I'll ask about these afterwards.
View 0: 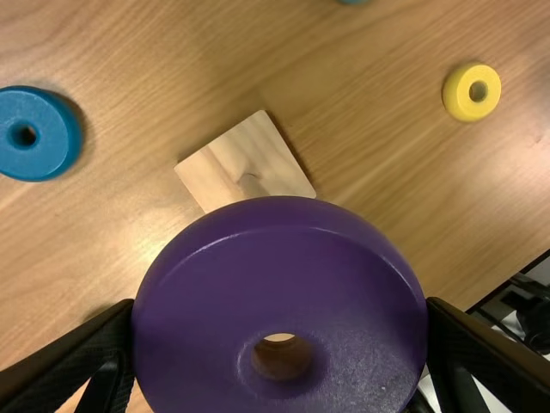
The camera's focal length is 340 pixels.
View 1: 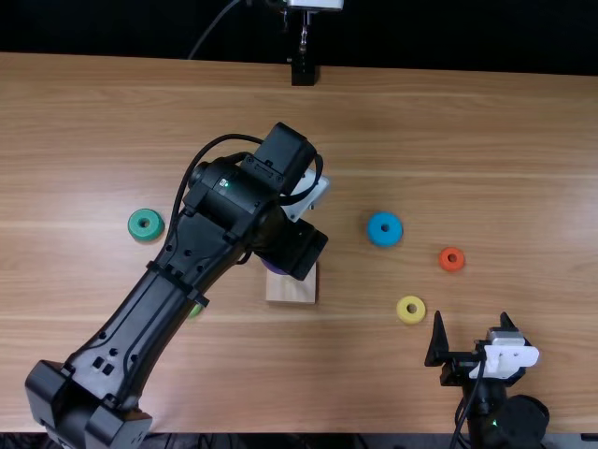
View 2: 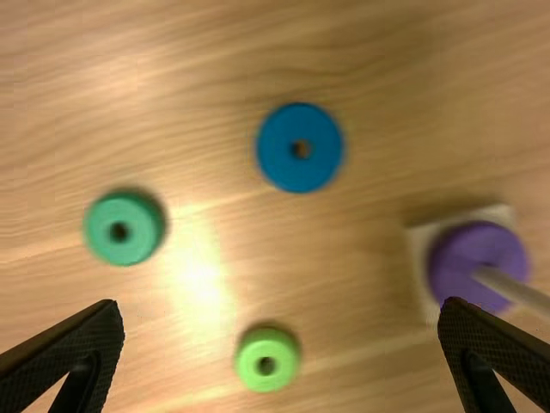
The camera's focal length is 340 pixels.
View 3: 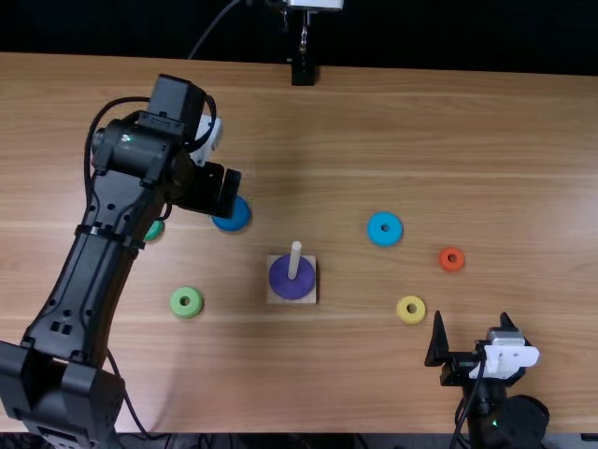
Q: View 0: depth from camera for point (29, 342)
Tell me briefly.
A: Point (29, 342) lies at roughly 281 millimeters from the camera.
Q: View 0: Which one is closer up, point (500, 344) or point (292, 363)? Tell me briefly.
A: Weighing point (500, 344) against point (292, 363) for camera distance, the nearer is point (500, 344).
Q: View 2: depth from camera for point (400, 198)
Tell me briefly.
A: Seen from the camera, point (400, 198) lies at a depth of 276 millimeters.
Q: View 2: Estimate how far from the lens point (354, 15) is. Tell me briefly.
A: The camera is separated from point (354, 15) by 251 millimeters.
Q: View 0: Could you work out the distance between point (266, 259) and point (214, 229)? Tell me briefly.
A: The 3D distance between point (266, 259) and point (214, 229) comes to 13 millimeters.
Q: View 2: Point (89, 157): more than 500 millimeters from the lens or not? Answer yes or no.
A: no
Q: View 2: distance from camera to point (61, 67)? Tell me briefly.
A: The z-distance from the camera to point (61, 67) is 245 millimeters.
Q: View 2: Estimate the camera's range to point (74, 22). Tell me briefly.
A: Point (74, 22) is at a depth of 241 millimeters.
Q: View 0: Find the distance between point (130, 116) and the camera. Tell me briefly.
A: Point (130, 116) appears at a camera distance of 260 millimeters.
